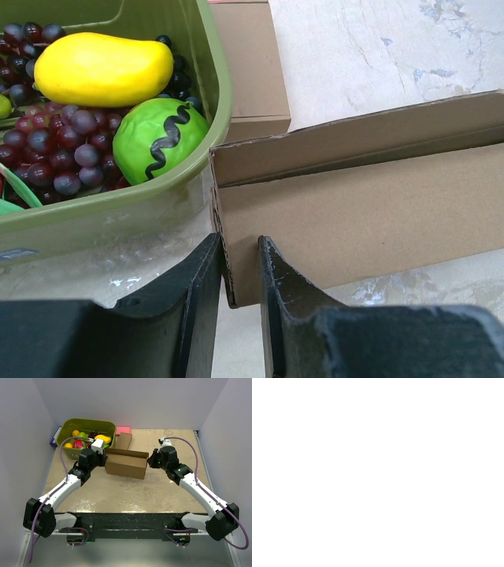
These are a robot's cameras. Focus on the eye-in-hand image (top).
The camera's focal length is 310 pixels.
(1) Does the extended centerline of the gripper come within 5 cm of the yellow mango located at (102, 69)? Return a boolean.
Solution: false
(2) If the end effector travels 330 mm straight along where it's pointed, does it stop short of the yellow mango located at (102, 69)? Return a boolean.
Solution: false
